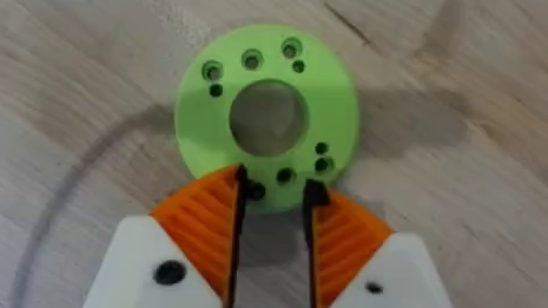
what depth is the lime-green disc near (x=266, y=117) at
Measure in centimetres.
21.7 centimeters
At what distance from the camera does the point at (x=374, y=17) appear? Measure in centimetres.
22.2 centimeters
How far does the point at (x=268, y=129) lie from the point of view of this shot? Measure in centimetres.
21.7 centimeters
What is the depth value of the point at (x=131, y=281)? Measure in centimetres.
13.9 centimeters
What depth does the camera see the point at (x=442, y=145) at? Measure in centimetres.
22.9 centimeters
